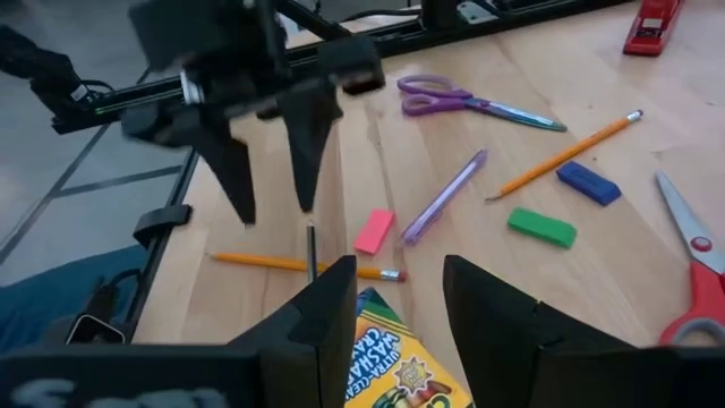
Answer true or false: in the wrist camera view, the gripper is to the left of the yellow pencil at pixel (293, 266). false
If a spotlight sweeping sideways lit the yellow pencil at pixel (293, 266) first and then the purple pen at pixel (445, 195), which way was it moving, left or right? right
With a gradient filter shading the lower part of the frame, which of the purple pen at pixel (445, 195) or the yellow pencil at pixel (293, 266) receives heavier shading? the yellow pencil
